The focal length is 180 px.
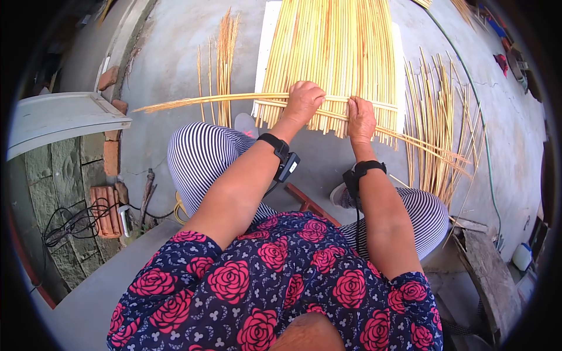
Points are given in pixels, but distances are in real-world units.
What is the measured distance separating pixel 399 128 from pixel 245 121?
0.531 meters

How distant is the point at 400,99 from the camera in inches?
15.58

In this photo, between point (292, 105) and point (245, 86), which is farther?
point (245, 86)

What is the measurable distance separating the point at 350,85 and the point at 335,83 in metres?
0.041

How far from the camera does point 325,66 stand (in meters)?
0.394

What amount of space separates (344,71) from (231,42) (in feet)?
1.696

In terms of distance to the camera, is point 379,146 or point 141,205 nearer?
point 379,146

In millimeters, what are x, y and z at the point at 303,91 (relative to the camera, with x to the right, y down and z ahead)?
(50, -203, 362)

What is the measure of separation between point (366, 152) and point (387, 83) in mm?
239

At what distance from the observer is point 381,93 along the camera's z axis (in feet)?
1.305

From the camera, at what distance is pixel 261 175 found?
0.312 metres

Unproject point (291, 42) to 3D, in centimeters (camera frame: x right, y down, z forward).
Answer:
(3.0, -37.6, 37.8)

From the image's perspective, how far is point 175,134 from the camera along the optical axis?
0.286m

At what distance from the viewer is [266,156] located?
32.0 centimetres

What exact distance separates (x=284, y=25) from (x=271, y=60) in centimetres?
12.8

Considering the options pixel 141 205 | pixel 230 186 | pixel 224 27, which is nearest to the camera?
pixel 230 186

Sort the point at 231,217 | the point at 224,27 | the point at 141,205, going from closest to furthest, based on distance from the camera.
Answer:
the point at 231,217 → the point at 224,27 → the point at 141,205

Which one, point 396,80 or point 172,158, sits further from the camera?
point 396,80

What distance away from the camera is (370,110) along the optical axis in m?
0.364

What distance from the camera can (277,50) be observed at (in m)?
0.390

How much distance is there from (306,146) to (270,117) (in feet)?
1.044

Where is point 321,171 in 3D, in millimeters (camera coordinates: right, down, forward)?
(166, -45, 720)

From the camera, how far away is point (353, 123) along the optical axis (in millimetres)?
382
